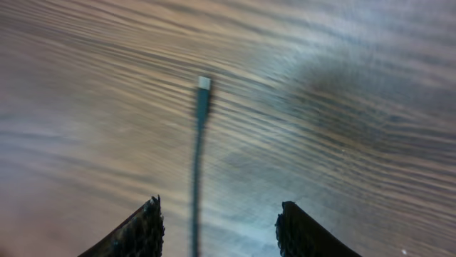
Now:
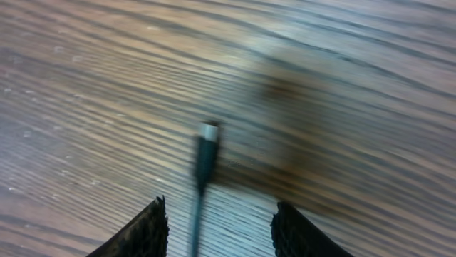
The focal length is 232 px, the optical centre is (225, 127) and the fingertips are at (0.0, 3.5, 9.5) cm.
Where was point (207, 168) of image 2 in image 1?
[203, 110]
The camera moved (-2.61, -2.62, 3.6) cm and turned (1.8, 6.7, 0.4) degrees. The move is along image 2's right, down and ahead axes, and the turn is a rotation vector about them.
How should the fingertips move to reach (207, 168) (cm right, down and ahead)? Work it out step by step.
In image 1: (203, 110)
Lens distortion: small
Corrected for the turn = (203, 110) rotated by (-1.8, -6.7, -0.4) degrees = (175, 117)
Parallax in y = 117 - 168 = -51 px
Pixels from centre = 117 - 127 = -10 px
Depth = (focal length · move down - pixels from centre · move ahead) / parallax = (232 · (-2.62) - (-10) · 3.6) / (-51) = (-607.84 - (-36)) / (-51) = -571.84 / (-51) = 11.2 cm
Right of the camera = (x - centre x) · depth / focal length = (207 - 225) · 11.2 / 232 = -0.9 cm
Down from the camera = (y - centre y) · depth / focal length = (168 - 127) · 11.2 / 232 = 2.0 cm
From the fingertips = (right, down, depth) - fingertips = (-0.9, 2.0, 11.2) - (0.0, 3.5, 9.5) = (-0.9, -1.5, 1.7) cm
Between the fingers? no
